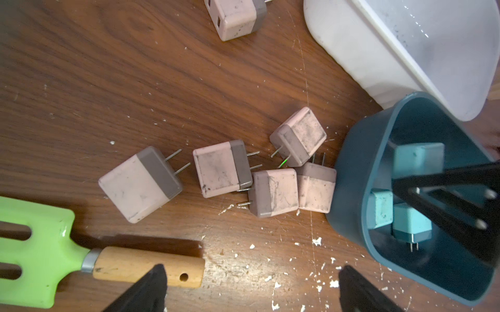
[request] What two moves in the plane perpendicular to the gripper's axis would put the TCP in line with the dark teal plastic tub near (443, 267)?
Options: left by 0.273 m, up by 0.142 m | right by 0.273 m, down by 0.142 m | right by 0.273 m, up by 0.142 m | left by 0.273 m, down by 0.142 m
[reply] right by 0.273 m, down by 0.142 m
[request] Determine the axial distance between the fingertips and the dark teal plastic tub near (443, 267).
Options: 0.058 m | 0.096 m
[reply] 0.096 m
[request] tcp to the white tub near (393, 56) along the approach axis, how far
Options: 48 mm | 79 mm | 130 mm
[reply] 130 mm
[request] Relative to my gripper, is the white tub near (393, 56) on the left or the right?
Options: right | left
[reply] right
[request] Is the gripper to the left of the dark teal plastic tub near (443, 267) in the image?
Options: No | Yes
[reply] Yes
